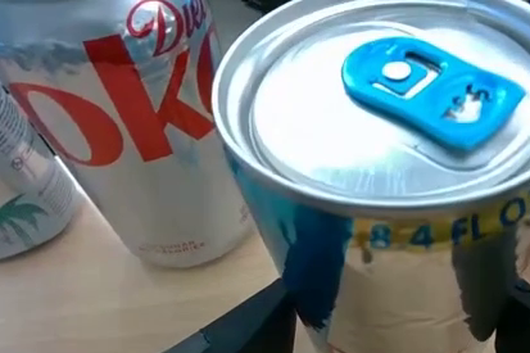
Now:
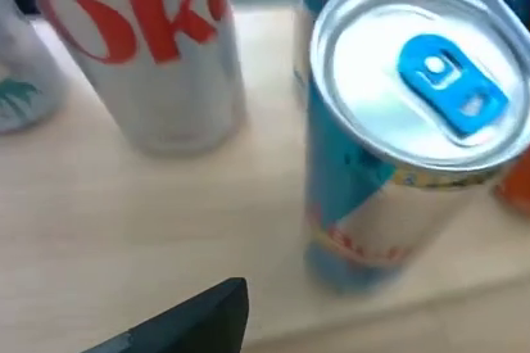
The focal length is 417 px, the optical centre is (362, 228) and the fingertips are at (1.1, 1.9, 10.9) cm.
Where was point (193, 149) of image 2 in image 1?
[201, 259]
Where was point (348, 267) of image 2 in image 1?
out of view
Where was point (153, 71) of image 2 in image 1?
[144, 171]
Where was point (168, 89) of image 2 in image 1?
[165, 190]
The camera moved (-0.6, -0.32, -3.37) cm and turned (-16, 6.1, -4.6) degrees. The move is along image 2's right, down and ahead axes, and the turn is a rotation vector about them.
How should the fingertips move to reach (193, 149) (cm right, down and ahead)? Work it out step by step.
Match in image 1: (201, 259)
Lens distortion: small
Corrected for the turn = (201, 259) rotated by (16, -6.1, 4.6) degrees = (146, 124)
Disparity in x = 146 - 193 = -47 px
Pixels from centre = 146 - 362 = -216 px
Depth = (focal length * move right - pixels from centre * move ahead) / disparity = (417 * (-0.6) - (-216) * (-3.37)) / (-47) = (-250.2 - 727.92) / (-47) = -978.12 / (-47) = 20.8 cm
Right of the camera = (x - centre x) * depth / focal length = (193 - 362) * 20.8 / 417 = -8.4 cm
Down from the camera = (y - centre y) * depth / focal length = (149 - 228) * 20.8 / 417 = -3.9 cm
From the fingertips = (right, down, depth) - fingertips = (-8.4, -3.9, 20.8) - (1.1, 1.9, 10.9) = (-9.5, -5.8, 9.9) cm
Between the fingers? no
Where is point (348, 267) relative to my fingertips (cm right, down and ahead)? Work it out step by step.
Match in image 1: out of view, so can't triangulate
Depth: about 15.7 cm
Right of the camera = (x - centre x) * depth / focal length = (348 - 362) * 15.7 / 417 = -0.5 cm
Down from the camera = (y - centre y) * depth / focal length = (267 - 228) * 15.7 / 417 = 1.5 cm
From the fingertips = (right, down, depth) - fingertips = (-0.5, 1.5, 15.7) - (1.1, 1.9, 10.9) = (-1.6, -0.4, 4.8) cm
Between the fingers? no
